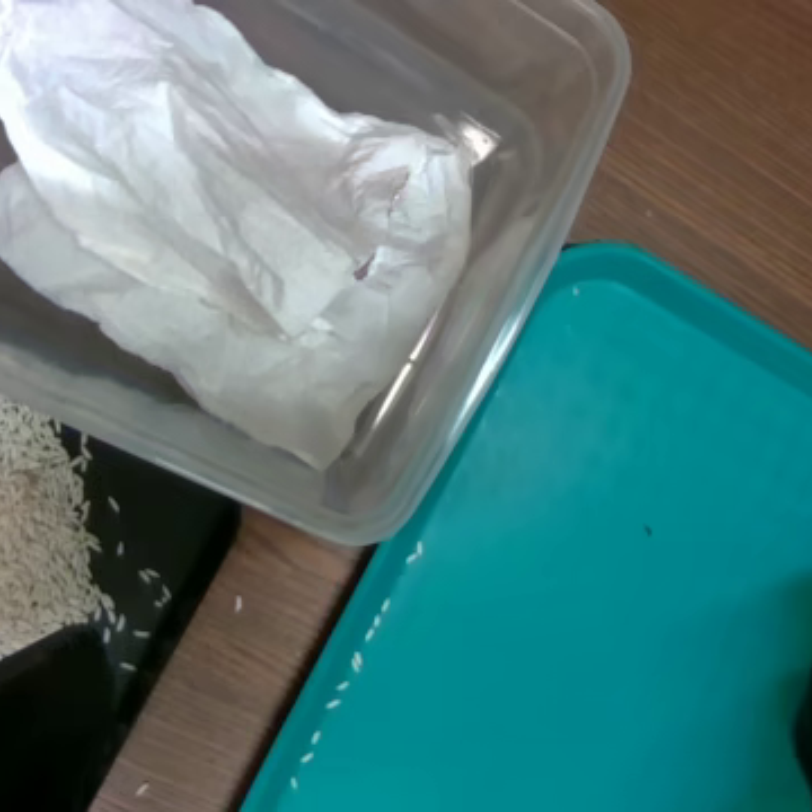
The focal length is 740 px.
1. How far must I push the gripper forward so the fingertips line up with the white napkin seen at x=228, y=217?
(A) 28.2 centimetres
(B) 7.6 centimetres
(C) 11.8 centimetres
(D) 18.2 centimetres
D
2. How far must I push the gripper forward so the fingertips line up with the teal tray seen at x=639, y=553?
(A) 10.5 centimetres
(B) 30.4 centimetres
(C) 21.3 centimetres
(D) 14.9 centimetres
C
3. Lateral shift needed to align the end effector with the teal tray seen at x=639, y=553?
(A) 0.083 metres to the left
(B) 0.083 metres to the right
B
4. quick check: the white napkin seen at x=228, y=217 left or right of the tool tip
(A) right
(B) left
B
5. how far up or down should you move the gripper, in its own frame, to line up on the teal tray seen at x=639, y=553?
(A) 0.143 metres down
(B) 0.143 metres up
A
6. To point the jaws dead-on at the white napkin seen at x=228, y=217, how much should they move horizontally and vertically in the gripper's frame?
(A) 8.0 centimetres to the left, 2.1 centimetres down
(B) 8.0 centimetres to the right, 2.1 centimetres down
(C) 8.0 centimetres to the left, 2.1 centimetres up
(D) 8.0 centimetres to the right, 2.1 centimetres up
C
